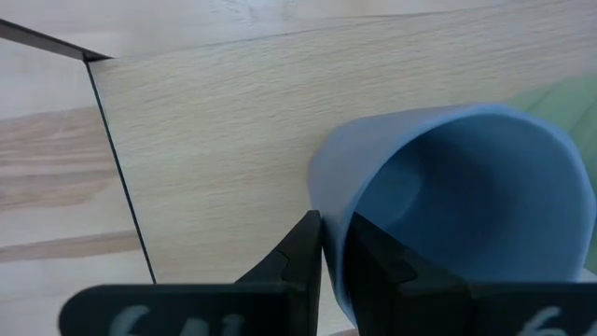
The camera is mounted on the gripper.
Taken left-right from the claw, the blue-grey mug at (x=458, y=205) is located 7 centimetres right.
